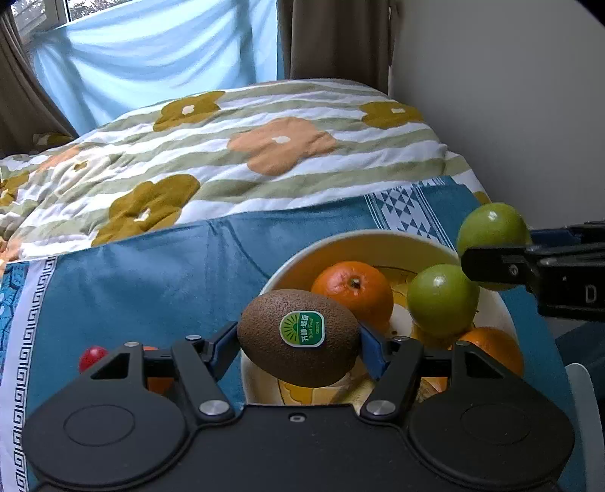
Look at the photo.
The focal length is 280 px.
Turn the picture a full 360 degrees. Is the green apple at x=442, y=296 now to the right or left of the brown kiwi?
right

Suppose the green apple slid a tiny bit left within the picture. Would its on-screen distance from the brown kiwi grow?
no

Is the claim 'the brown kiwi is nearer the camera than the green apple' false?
no

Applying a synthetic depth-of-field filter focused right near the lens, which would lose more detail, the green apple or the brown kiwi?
the green apple

